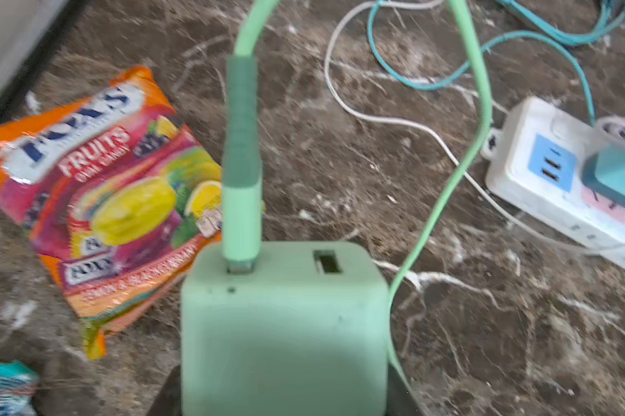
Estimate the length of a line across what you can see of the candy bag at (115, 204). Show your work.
Actual size ≈ 13.9 cm
Endpoints: (52, 110), (170, 286)
Size in the image = √((170 − 52)² + (286 − 110)²) = 212 px
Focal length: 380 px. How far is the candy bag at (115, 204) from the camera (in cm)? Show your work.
Depth = focal length × actual size / size in the image = 380 × 13.9 / 212 = 24.9 cm
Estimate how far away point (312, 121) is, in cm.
30.9
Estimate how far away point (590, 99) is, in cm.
34.5
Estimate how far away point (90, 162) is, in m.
0.239
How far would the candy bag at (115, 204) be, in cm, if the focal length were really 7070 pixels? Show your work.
Depth = focal length × actual size / size in the image = 7070 × 13.9 / 212 = 463.6 cm
